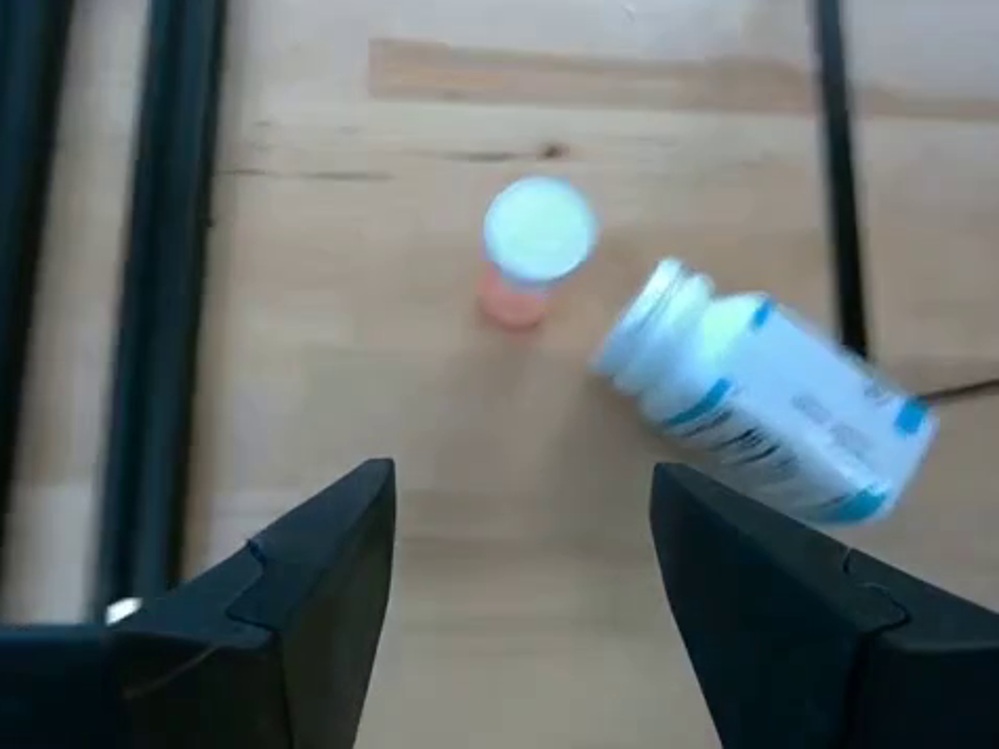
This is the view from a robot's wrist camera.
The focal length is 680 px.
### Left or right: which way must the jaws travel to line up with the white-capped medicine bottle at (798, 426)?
right

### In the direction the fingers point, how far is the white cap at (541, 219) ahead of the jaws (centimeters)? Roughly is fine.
8 cm

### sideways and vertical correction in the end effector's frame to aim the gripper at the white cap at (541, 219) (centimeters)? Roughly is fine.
1 cm right / 3 cm up

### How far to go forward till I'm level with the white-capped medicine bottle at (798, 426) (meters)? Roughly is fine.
0.06 m

